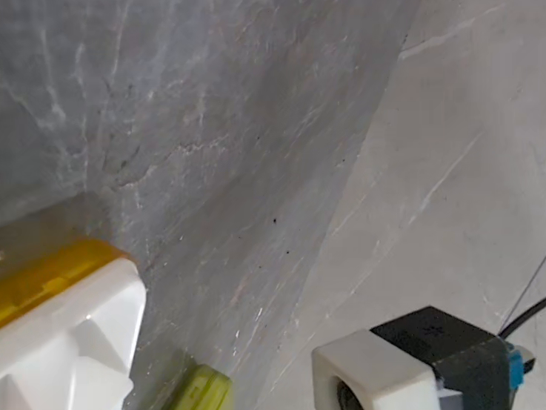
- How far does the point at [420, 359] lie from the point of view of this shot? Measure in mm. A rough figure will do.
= 156
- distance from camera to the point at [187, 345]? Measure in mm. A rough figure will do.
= 225
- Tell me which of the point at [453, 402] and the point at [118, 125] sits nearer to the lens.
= point at [118, 125]
